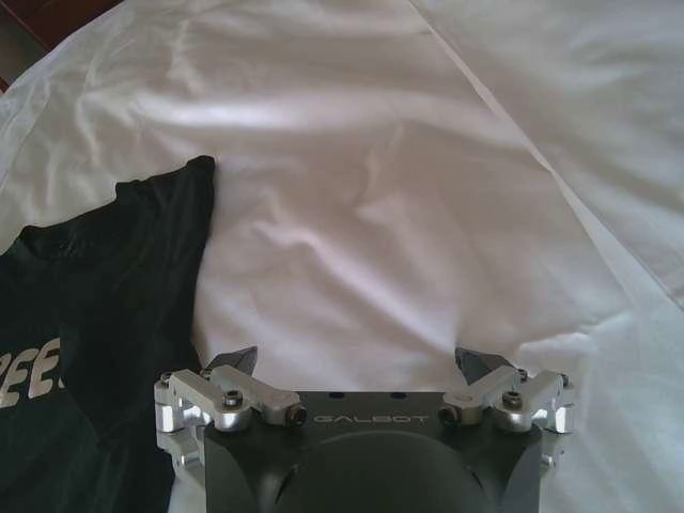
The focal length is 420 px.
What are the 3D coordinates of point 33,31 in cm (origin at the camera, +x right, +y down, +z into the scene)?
(-183.4, -138.5, 250.4)

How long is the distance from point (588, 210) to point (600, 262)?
0.086 ft

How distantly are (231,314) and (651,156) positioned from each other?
26.2cm

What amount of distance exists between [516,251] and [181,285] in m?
0.25

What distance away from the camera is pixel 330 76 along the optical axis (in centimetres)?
40.8

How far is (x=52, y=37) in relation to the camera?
8.345ft

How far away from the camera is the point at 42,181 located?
2.184 ft

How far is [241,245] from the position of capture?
0.34 meters

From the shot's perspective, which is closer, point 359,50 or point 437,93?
point 437,93

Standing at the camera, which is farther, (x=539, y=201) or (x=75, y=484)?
(x=75, y=484)

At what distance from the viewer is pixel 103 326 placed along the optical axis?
35.9 centimetres

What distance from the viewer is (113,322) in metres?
0.36

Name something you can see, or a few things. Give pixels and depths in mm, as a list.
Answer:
- shirt (96, 310): 378 mm

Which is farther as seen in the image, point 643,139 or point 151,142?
point 151,142

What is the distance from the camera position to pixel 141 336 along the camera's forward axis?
0.34 metres

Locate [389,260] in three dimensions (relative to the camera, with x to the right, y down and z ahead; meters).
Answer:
(0.032, 0.000, 0.255)

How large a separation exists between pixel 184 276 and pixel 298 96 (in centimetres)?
21.0

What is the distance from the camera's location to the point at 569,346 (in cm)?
18.5
